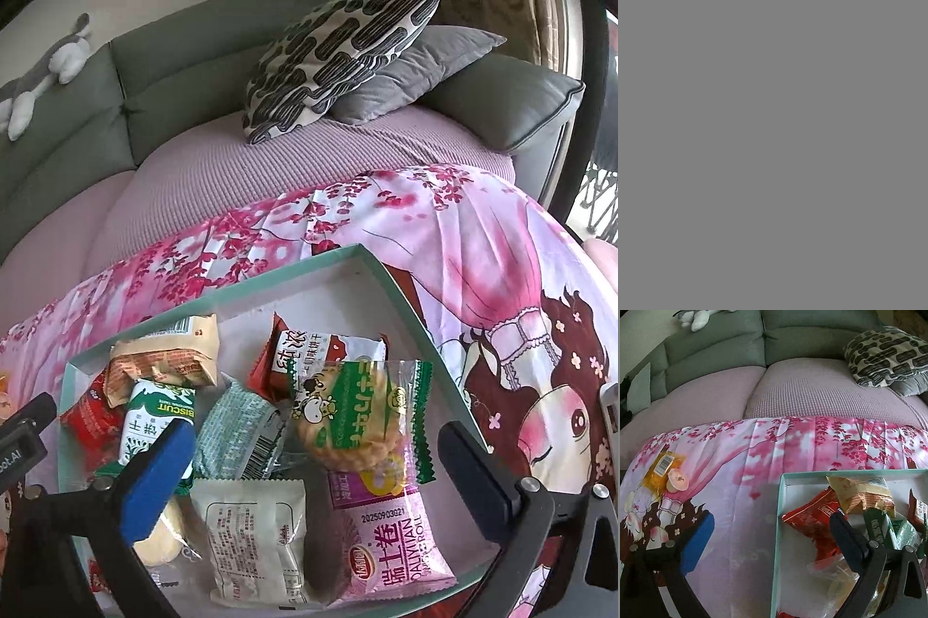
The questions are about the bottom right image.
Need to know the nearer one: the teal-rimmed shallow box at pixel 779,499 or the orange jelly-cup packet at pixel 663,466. teal-rimmed shallow box
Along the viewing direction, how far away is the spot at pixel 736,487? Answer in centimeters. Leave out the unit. 22.4
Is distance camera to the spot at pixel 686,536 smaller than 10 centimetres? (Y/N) Y
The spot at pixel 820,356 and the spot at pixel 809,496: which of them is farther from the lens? spot at pixel 820,356
